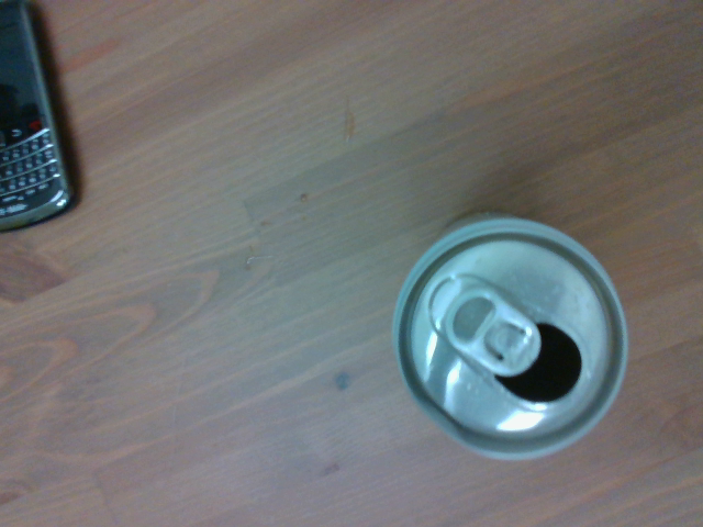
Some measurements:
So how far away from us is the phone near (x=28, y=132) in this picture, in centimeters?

I'd say 31.7 cm.

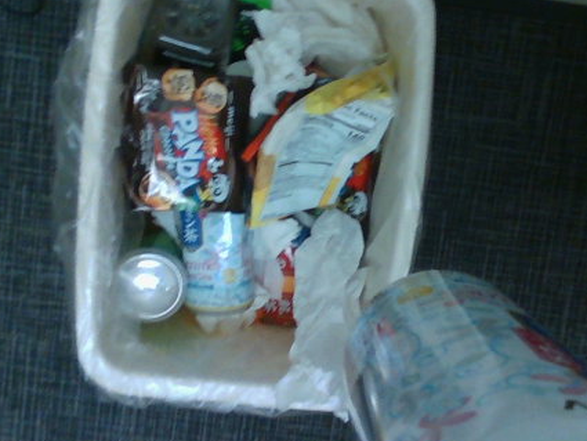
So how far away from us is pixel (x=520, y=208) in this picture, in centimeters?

I'd say 50.0 cm.

